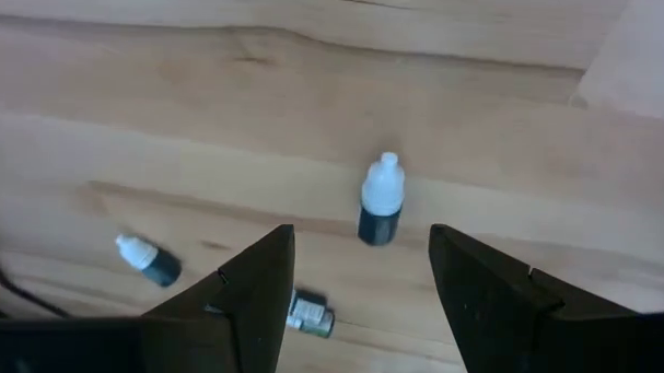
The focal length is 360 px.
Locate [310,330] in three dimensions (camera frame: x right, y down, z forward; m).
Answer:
(-0.016, 0.105, 0.260)

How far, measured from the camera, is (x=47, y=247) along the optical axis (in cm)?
29.1

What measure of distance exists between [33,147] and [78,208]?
0.05m

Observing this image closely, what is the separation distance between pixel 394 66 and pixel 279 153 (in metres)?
0.07

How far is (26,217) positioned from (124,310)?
160 mm

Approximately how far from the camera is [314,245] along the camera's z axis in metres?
0.21

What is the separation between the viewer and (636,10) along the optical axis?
0.09 metres

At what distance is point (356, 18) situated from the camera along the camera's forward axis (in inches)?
4.26

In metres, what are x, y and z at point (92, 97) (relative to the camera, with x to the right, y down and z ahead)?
(-0.104, -0.039, 0.155)

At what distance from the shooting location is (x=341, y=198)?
17.2 centimetres

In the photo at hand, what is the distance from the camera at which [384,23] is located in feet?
0.35

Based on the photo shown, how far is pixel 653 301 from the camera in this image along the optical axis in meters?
0.18

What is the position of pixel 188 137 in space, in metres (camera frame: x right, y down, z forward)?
(-0.065, -0.022, 0.162)

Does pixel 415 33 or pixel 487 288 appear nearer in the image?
pixel 487 288

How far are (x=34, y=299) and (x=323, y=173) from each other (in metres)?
0.43

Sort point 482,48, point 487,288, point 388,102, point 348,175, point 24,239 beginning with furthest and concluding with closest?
1. point 24,239
2. point 348,175
3. point 388,102
4. point 482,48
5. point 487,288

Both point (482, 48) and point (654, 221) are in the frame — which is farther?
point (654, 221)

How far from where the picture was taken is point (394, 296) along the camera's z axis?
9.27 inches

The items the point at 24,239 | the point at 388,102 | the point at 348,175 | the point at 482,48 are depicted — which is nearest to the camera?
the point at 482,48

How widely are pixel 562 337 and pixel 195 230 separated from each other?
205mm

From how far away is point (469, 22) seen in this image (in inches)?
4.05

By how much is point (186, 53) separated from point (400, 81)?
7.8cm

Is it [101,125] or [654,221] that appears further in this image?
[101,125]
